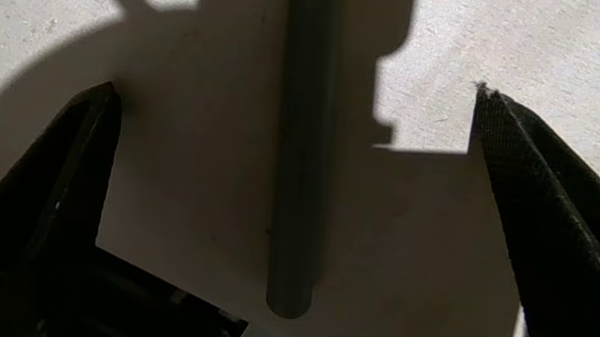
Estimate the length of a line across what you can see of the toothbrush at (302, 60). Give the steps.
True span: about 1.1 cm
Opposite edges: (283, 59), (335, 63)
Span in pixels = sqrt((335 - 283)^2 + (63 - 59)^2) = 52 px
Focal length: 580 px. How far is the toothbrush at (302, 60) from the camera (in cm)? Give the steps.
Depth = focal length * true span / span in pixels = 580 * 1.1 / 52 = 12.3 cm
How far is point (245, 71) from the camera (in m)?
0.12
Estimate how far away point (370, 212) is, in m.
0.13
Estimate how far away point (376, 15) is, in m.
0.12
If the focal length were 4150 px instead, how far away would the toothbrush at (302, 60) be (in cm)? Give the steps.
Depth = focal length * true span / span in pixels = 4150 * 1.1 / 52 = 87.8 cm
